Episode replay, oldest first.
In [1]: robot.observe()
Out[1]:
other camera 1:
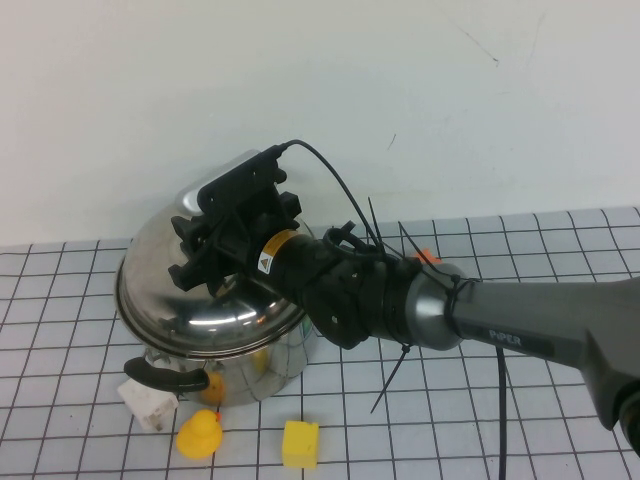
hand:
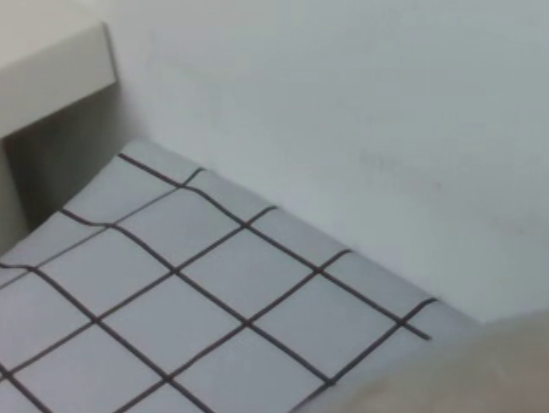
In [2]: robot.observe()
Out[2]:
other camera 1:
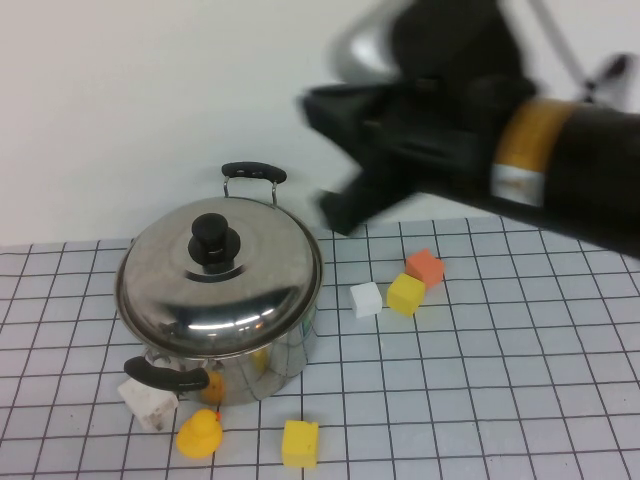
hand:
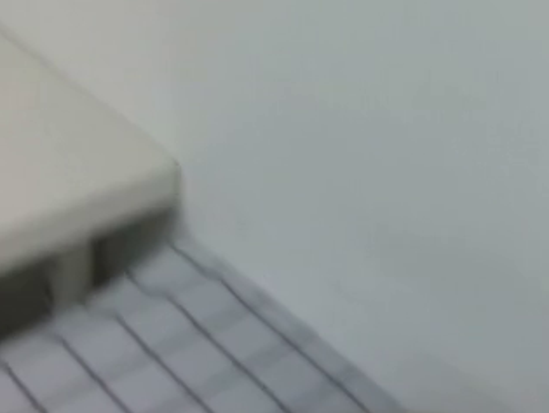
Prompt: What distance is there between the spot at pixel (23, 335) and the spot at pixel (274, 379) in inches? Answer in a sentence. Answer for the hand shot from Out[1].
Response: That's roughly 4.0 in.

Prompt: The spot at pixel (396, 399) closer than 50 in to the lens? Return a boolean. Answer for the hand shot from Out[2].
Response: True

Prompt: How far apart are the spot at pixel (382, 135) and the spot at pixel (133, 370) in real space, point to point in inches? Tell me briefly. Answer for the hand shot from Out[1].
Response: roughly 5.0 in

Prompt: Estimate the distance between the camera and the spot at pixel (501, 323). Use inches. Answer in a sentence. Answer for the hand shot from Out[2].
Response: I'd estimate 21.9 in.

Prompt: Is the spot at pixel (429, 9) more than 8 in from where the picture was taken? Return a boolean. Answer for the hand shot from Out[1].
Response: True

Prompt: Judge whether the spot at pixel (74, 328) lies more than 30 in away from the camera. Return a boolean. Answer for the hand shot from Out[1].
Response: False

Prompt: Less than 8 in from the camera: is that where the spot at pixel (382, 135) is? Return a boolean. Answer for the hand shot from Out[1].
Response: False

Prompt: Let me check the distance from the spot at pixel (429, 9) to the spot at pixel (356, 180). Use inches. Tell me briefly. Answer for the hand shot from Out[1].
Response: Close to 3.6 in.

